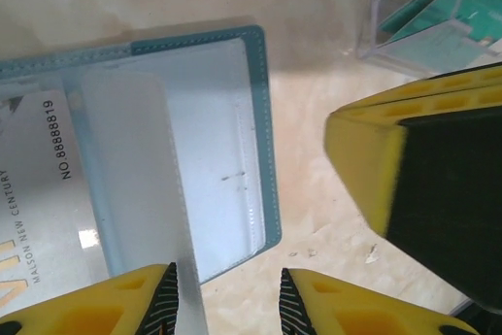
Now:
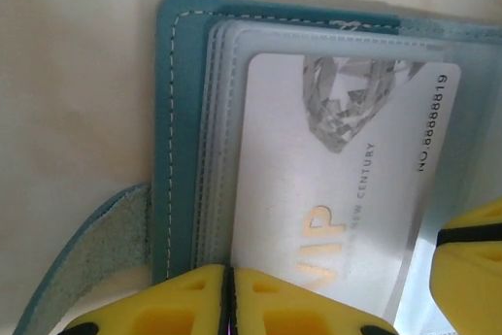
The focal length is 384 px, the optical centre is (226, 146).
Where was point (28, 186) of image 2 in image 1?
out of view
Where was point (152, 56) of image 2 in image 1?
out of view
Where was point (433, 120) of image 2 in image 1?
[58, 137]
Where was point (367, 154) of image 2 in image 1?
[3, 180]
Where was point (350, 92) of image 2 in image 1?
out of view
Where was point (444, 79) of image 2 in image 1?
[50, 103]
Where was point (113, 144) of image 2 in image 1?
out of view
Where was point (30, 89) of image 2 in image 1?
out of view
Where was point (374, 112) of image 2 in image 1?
out of view
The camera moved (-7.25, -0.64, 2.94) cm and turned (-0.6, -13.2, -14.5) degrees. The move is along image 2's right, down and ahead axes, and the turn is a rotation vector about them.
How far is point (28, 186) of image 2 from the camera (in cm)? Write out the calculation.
Same point in image 1: out of view, so can't triangulate
Depth by eye ≈ 8.0 cm
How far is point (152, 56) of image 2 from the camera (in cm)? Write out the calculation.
Same point in image 1: out of view, so can't triangulate
Depth by eye ≈ 8.0 cm
